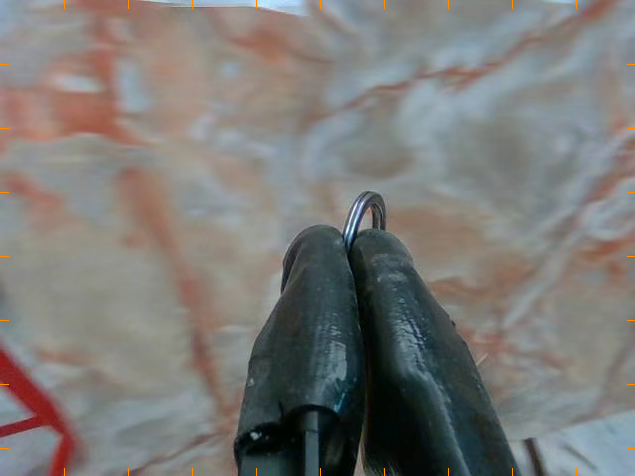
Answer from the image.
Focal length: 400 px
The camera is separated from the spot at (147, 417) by 16.6 inches.
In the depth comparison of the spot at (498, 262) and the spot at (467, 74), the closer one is the spot at (467, 74).
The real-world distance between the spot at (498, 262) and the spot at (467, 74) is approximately 8.2 inches.
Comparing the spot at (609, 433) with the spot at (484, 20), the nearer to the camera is the spot at (484, 20).
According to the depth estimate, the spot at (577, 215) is 16.5 inches from the camera.
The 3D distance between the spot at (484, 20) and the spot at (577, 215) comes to 9.6 inches.
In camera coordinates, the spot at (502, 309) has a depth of 18.4 inches.
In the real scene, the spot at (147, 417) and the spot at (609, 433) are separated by 40.6 inches, point to point.
